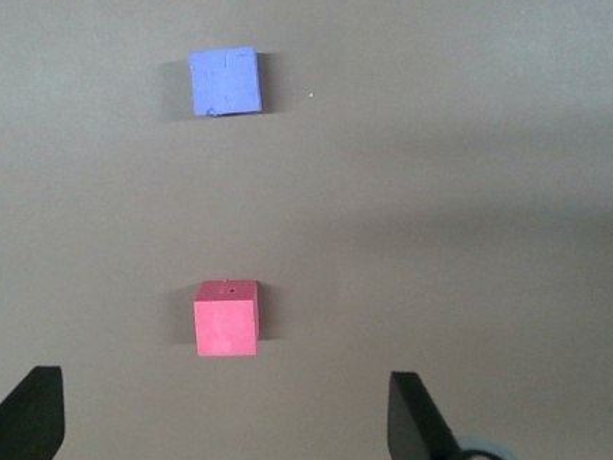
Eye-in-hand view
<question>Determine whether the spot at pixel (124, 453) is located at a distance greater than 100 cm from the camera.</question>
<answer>no</answer>
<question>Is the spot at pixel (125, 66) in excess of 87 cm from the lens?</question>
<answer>no</answer>
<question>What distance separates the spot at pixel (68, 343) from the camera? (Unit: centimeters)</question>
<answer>61.4</answer>
